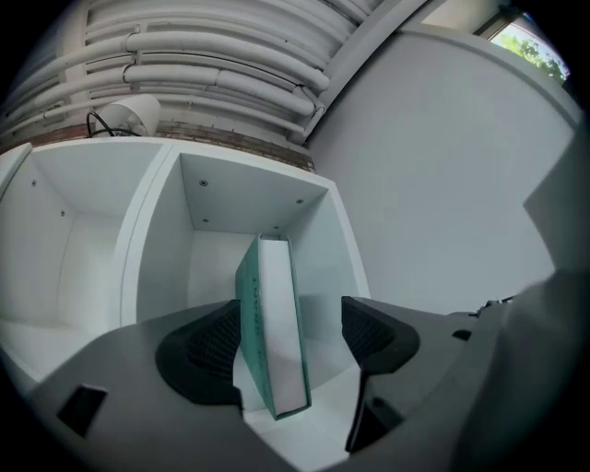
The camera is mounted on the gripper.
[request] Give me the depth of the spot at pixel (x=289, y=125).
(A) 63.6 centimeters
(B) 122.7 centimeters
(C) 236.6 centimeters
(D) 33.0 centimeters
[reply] (A) 63.6 centimeters
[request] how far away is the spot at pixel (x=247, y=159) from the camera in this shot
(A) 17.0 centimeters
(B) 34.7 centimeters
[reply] (A) 17.0 centimeters
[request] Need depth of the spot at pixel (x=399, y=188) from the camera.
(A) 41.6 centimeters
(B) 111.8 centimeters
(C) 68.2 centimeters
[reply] (A) 41.6 centimeters
